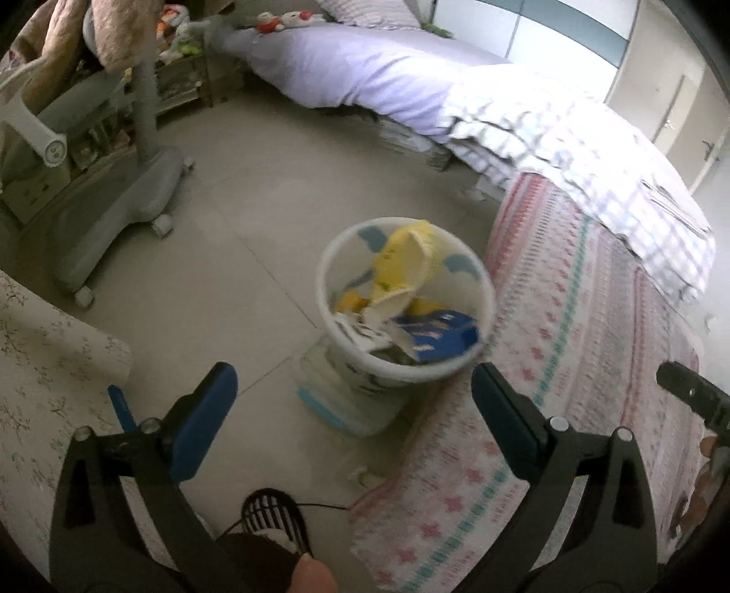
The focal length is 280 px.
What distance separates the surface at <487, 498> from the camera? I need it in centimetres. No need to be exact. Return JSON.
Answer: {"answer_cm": 16}
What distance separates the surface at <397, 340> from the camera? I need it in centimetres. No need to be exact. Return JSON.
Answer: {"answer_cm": 24}
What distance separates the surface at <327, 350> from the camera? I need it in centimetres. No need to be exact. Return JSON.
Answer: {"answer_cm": 41}
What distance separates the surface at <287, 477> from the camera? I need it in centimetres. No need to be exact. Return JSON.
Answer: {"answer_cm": 40}
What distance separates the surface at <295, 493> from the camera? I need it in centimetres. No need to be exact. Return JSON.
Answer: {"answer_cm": 38}
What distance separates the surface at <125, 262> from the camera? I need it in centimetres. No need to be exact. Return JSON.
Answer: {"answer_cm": 58}
